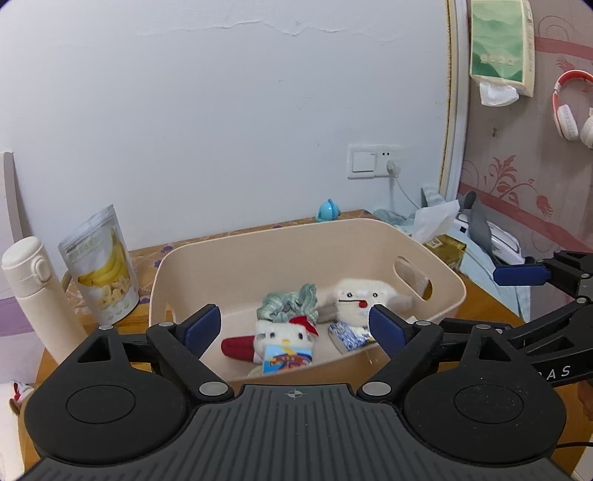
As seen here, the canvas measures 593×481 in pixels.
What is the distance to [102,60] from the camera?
341mm

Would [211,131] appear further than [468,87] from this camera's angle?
No

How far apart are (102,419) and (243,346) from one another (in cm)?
26.4

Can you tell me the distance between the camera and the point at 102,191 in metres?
0.458

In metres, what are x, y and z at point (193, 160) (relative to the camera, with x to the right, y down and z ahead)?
(-0.206, -0.167, 0.517)

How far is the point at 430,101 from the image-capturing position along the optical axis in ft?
2.239

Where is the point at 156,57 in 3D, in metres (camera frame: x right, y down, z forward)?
(-0.264, -0.352, 0.389)

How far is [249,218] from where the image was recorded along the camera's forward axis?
2.049ft

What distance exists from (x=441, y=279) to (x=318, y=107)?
46.8 centimetres

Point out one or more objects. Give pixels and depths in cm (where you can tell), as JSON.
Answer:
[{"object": "banana-chip pouch", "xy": [102, 265], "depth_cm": 32.4}, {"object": "dark red roll", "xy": [237, 348], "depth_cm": 29.4}, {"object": "beige bin", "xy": [370, 246], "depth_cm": 38.9}, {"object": "green plaid scrunchie", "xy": [289, 302], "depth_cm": 35.4}, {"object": "red bow", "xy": [305, 324], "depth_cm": 30.5}, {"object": "red nose", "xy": [363, 303]}]

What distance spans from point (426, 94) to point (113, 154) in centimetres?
82.1

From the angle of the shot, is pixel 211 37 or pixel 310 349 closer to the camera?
pixel 310 349

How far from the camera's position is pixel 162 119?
45.3 centimetres

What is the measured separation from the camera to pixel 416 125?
0.701m

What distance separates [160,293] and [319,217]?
16.13 inches

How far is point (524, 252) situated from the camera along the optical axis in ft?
1.851

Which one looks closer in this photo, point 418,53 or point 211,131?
point 211,131

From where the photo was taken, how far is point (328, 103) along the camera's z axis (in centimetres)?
57.4
